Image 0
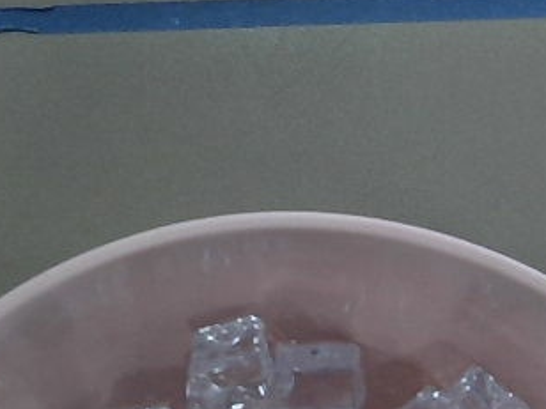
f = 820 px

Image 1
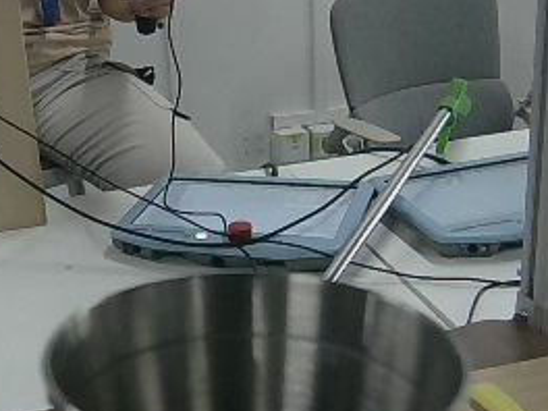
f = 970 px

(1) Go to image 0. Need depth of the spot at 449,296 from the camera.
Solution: 17.4 centimetres
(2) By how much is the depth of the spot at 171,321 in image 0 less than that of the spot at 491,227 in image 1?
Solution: 96.8 centimetres
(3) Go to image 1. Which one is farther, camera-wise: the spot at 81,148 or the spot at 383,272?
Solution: the spot at 81,148
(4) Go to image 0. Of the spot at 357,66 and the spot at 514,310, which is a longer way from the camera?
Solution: the spot at 357,66
